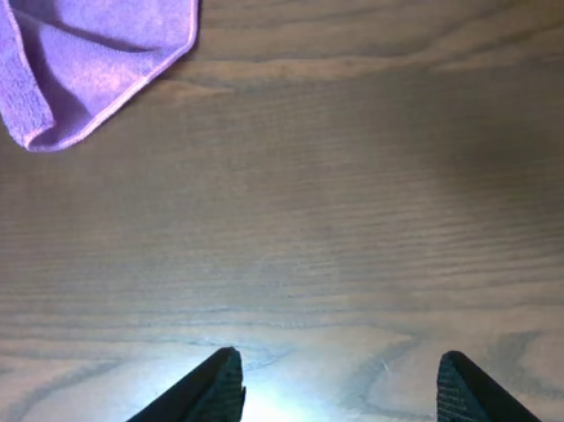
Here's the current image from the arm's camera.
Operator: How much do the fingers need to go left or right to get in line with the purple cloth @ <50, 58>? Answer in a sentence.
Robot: Compared with the fingertips, the purple cloth @ <50, 58> sits off to the side by 0.202 m to the left.
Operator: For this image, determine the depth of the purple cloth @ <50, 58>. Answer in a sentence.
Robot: The distance from the camera to the purple cloth @ <50, 58> comes out to 0.289 m.
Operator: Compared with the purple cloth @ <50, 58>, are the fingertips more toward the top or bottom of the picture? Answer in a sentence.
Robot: The fingertips are closer to the bottom edge than the purple cloth @ <50, 58>.
